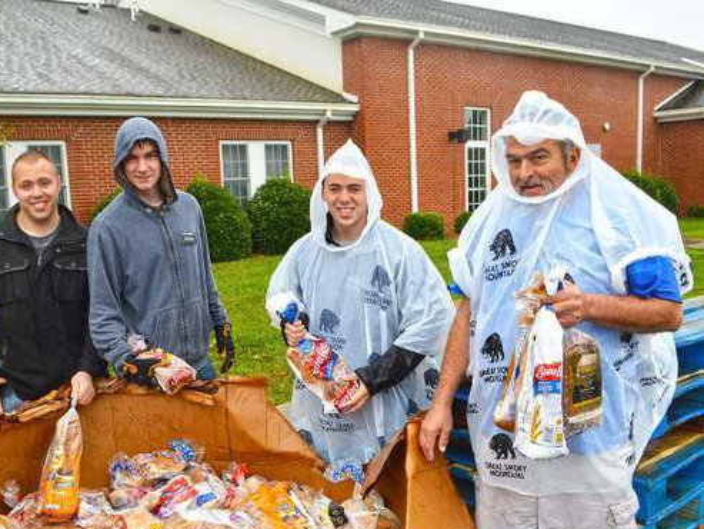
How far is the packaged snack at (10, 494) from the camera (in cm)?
259.6
